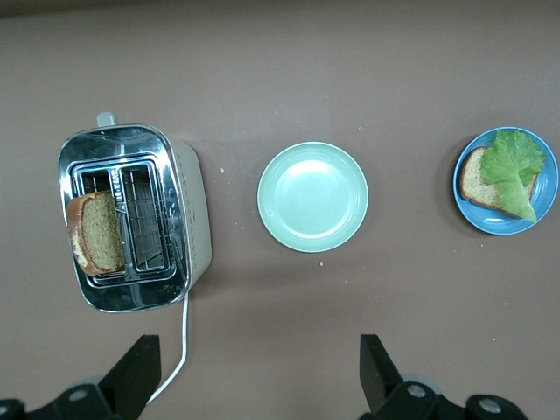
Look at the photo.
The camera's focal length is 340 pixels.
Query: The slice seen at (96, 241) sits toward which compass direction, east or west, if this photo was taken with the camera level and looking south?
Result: east
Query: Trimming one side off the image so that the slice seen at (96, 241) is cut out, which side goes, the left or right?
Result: left
